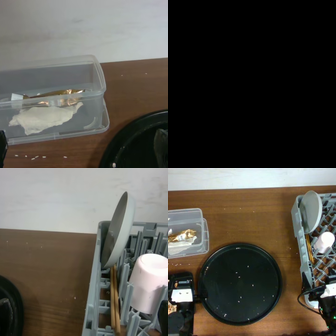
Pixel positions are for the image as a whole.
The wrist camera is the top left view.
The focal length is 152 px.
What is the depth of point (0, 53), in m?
0.608
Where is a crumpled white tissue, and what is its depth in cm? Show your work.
Position in the image: (44, 118)
Edges: (9, 125), (76, 111)
Apparent span = √((76 - 9)² + (125 - 111)²) = 68 px
Actual span ≈ 14.0 cm
Distance from the camera = focal length · actual span / apparent span = 152 · 14.0 / 68 = 31.3 cm
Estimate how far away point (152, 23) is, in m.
0.535
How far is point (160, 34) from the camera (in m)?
0.553
